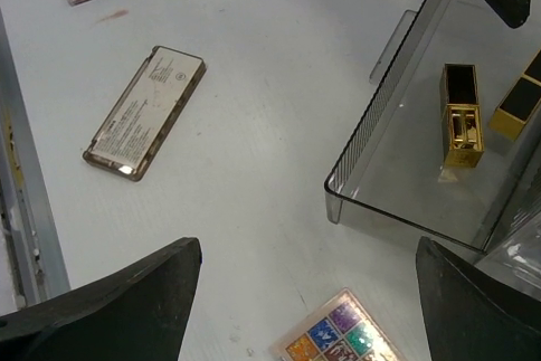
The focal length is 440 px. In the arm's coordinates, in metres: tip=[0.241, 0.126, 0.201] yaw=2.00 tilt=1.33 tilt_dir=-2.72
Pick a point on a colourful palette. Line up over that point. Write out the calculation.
Colourful palette: at (339, 357)
Going straight down, the gripper lands at: (308, 333)
Offset right in the picture: about 0.022 m
Offset up in the picture: about -0.017 m
Picture right, in the arm's axes = (cos(yaw), sin(yaw)) = (cos(2.00), sin(2.00)) = (-0.416, 0.909)
Picture up, in the arm's axes = (-sin(yaw), cos(yaw)) = (-0.909, -0.416)
Move = offset right * picture right + offset up * picture up = 0.022 * (-0.416, 0.909) + (-0.017) * (-0.909, -0.416) = (0.006, 0.027) m
Goal = tip + move = (0.241, 0.126) + (0.006, 0.027) = (0.247, 0.153) m
Length of the move = sqrt(0.006^2 + 0.027^2) = 0.028 m
Lined up already (within 0.02 m)? 0.028 >= 0.02, so no
